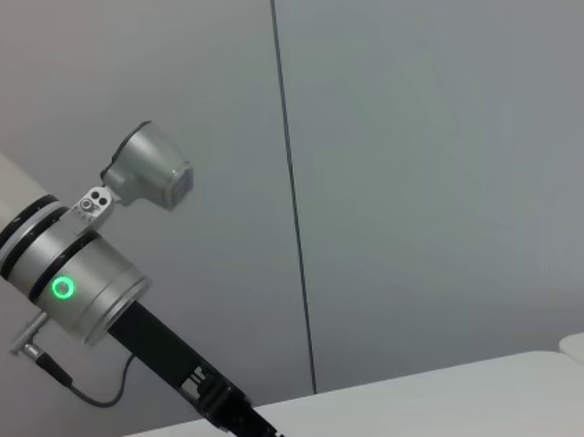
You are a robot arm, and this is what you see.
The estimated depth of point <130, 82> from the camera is 83.4cm.
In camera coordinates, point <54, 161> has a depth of 85.5cm.
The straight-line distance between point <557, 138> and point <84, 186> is 47.5cm.
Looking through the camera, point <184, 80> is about 83.4cm away.
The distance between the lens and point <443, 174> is 83.1cm.
